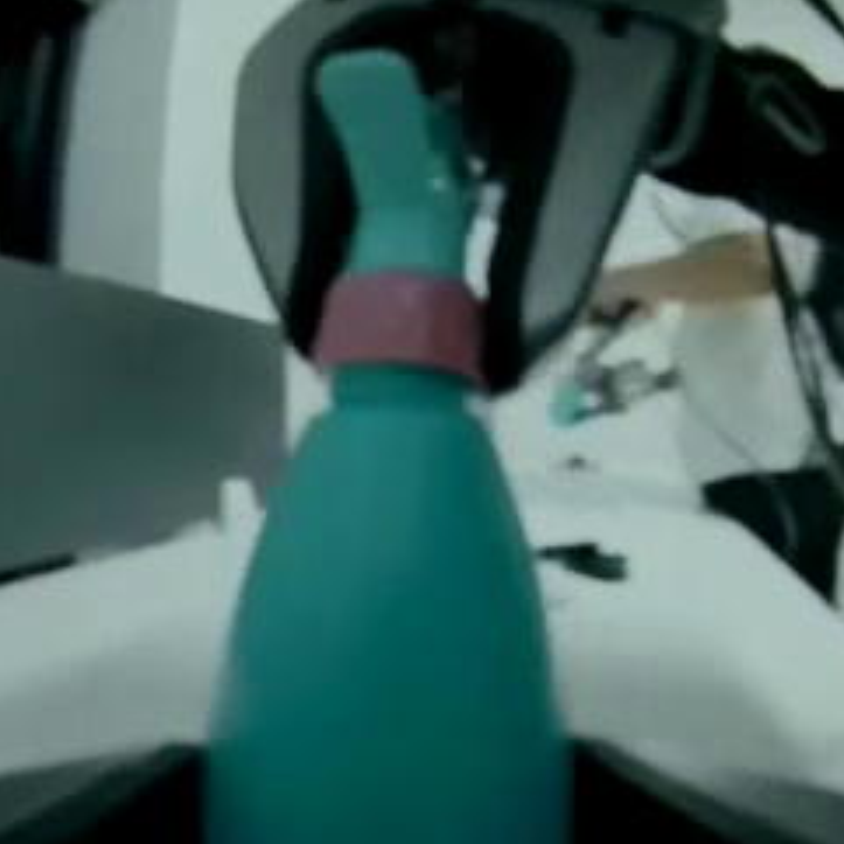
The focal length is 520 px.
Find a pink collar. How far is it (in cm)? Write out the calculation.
Location: (404, 327)
Endpoints: (325, 315), (478, 333)
Apparent span = √((478 - 325)² + (333 - 315)²) = 154 px
Actual span ≈ 2.5 cm
Depth = focal length × actual span / apparent span = 520 × 2.5 / 154 = 8.4 cm
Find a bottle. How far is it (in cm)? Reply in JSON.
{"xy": [383, 744], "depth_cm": 7.5}
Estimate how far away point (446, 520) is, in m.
0.076
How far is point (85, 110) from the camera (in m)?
0.720
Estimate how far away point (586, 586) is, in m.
0.409
